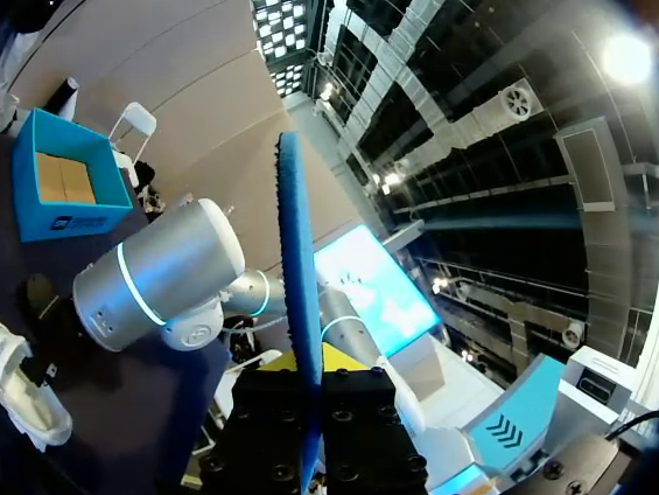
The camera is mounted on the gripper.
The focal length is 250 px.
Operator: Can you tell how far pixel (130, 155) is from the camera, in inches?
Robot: 74.7 in from the camera.
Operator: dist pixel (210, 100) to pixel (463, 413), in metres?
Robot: Roughly 4.223 m in a straight line.
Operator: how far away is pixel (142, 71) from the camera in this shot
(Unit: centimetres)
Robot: Around 120.4 cm.
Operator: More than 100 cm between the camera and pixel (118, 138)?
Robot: yes
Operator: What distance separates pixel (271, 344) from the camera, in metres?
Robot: Around 2.077 m.
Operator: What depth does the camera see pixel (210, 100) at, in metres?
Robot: 1.955 m.
